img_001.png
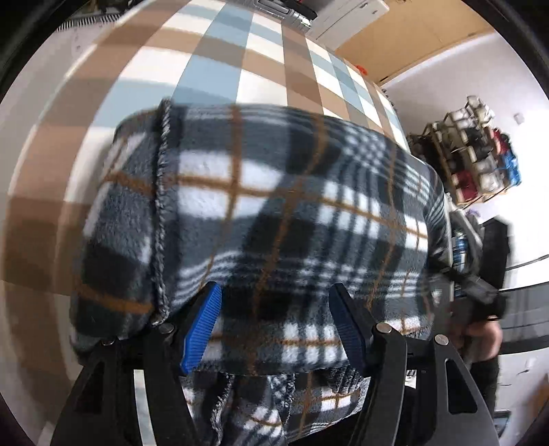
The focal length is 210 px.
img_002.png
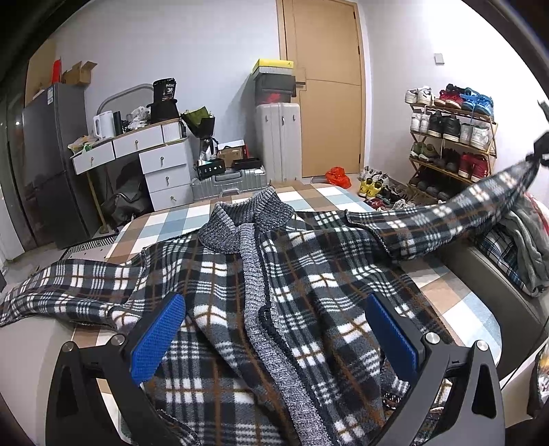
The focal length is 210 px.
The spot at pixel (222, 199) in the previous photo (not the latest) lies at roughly 0.104 meters from the camera.
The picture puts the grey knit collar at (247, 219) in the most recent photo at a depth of 0.416 meters.
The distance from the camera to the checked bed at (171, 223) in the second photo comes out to 0.469 meters.
